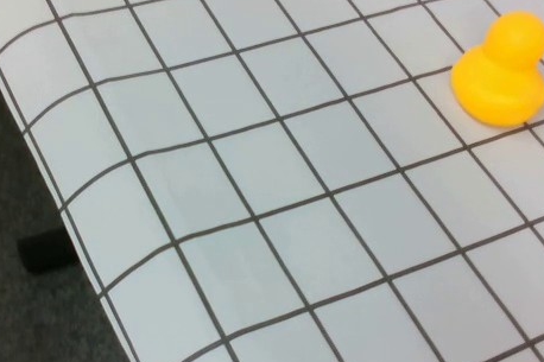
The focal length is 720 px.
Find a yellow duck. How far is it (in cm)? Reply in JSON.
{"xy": [504, 71], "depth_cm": 34.4}
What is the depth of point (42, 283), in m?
1.03
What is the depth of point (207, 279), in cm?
30.1
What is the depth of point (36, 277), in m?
1.03
